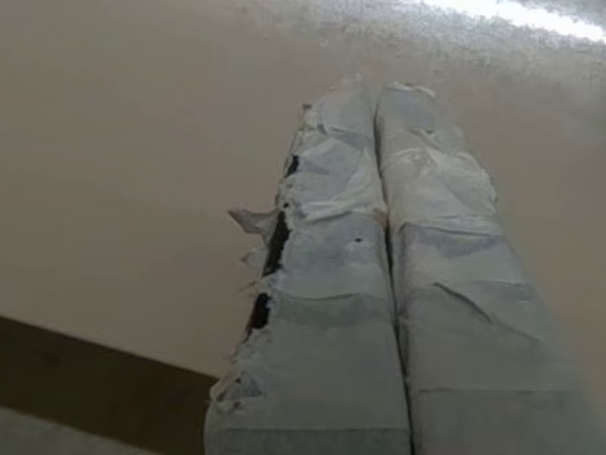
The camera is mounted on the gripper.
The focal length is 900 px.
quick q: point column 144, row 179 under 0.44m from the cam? Yes.
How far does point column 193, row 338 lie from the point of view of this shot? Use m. About 0.211m.
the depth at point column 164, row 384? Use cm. About 113.0cm from the camera.
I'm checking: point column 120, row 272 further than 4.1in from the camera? Yes.
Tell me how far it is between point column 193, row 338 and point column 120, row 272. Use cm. ~2.3cm
